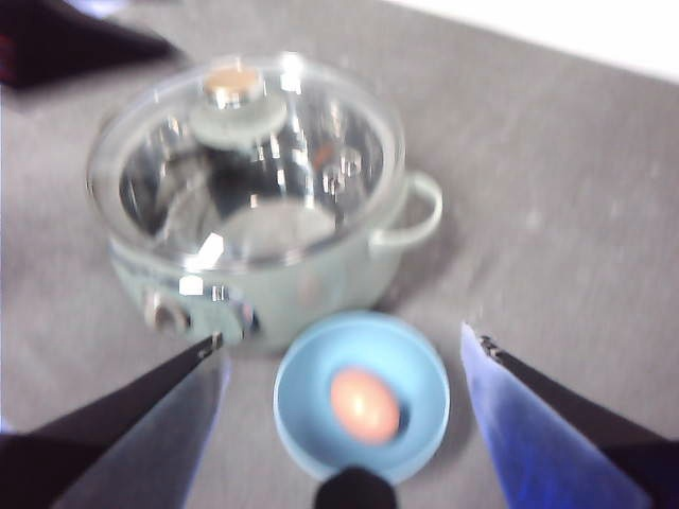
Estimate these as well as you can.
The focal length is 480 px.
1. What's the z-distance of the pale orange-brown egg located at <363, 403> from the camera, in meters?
about 0.343 meters
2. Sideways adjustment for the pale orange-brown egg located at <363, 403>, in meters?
right 0.012 meters
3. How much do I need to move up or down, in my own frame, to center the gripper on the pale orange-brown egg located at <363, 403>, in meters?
down 0.153 meters
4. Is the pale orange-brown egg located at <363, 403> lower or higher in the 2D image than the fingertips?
lower
